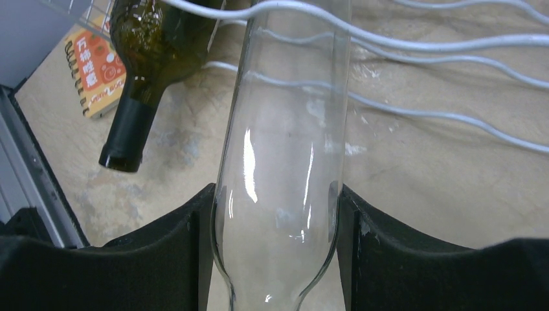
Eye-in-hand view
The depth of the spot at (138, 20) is 20.1 cm.
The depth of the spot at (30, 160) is 32.9 cm.
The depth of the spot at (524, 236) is 18.4 cm.
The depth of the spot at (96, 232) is 28.3 cm.
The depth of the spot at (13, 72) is 37.1 cm.
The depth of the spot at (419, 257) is 5.2 cm.
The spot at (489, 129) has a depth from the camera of 17.2 cm.
